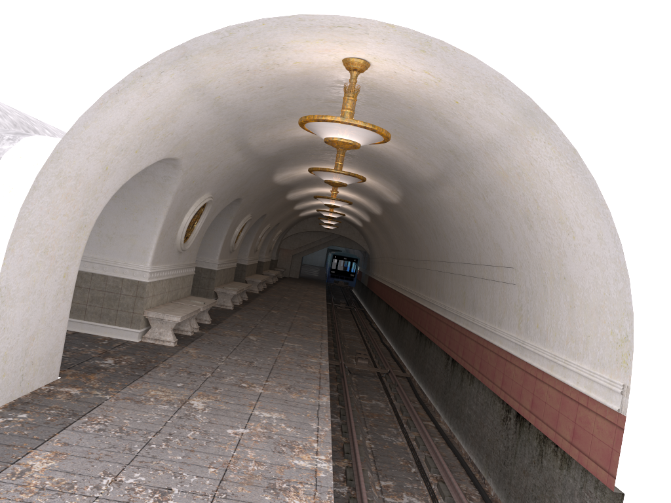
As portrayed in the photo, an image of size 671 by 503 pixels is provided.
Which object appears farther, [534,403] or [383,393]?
[383,393]

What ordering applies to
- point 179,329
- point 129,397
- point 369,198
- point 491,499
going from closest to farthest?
point 129,397
point 491,499
point 179,329
point 369,198

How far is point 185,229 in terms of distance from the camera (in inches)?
413

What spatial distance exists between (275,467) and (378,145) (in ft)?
21.3

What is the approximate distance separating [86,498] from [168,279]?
6836 mm

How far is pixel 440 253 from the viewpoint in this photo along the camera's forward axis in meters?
13.3

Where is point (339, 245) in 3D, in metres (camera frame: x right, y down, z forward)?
(0.27, -0.35, 36.44)

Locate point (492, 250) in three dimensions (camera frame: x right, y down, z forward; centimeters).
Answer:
(245, -2, 908)

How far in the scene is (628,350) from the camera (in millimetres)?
5202

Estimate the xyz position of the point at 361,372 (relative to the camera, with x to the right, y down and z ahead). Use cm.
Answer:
(71, 331, 1589)

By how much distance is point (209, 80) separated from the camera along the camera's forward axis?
243 inches

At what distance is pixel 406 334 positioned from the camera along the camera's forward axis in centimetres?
1814

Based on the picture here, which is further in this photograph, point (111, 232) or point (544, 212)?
point (111, 232)

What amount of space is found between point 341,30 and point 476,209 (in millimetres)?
4475

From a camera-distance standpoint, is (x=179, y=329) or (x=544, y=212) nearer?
(x=544, y=212)

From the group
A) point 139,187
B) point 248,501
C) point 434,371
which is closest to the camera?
point 248,501

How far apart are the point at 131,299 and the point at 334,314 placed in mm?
17398

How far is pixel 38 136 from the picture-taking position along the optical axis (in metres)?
7.63

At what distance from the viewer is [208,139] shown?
8176 mm

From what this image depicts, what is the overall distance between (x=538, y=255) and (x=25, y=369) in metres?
5.87

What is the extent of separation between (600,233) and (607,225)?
7.8 inches

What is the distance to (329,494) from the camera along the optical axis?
4.73 m

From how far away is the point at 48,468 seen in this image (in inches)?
171
